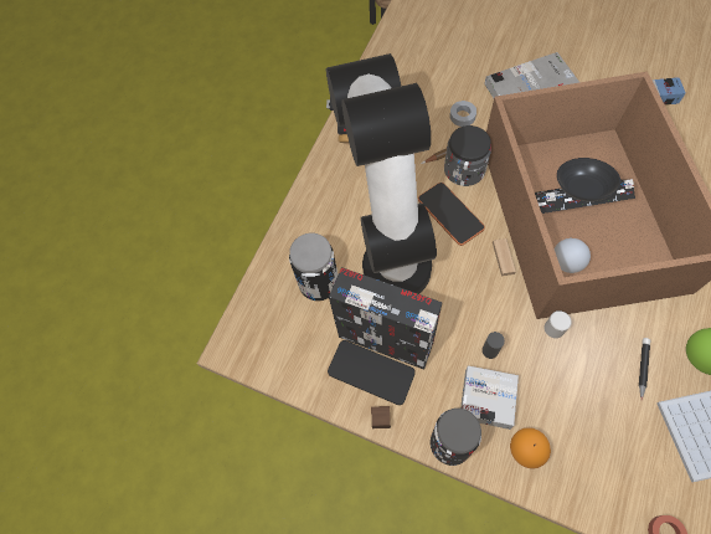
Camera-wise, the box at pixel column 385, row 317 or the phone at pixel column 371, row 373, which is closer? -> The box
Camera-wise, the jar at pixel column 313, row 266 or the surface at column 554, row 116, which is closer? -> The jar at pixel column 313, row 266
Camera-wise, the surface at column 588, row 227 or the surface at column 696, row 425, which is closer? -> The surface at column 696, row 425
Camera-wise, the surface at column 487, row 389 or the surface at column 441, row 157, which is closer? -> The surface at column 487, row 389
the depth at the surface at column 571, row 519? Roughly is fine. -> 1.01 m
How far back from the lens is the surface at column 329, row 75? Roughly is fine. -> 0.97 m
